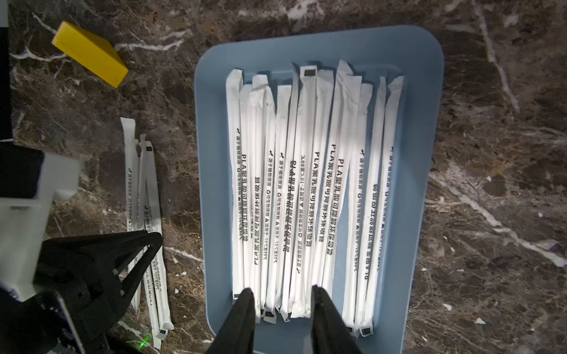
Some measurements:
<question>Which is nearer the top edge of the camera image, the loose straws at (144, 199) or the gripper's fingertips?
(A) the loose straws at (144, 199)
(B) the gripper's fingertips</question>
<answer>A</answer>
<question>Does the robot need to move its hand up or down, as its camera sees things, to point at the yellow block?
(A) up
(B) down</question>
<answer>A</answer>
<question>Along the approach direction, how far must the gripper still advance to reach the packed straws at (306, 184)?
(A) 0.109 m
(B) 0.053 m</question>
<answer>A</answer>
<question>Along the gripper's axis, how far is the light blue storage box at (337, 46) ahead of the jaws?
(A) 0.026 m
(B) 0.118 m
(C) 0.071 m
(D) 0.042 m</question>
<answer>B</answer>
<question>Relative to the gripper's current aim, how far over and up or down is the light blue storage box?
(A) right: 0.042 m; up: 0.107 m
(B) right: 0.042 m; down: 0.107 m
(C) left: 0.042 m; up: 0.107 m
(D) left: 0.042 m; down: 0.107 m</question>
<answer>A</answer>
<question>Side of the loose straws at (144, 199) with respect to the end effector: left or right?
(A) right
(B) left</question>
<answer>B</answer>
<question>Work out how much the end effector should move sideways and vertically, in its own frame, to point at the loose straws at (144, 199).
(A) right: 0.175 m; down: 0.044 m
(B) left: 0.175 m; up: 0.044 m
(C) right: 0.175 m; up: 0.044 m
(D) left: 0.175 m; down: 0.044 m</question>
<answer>D</answer>
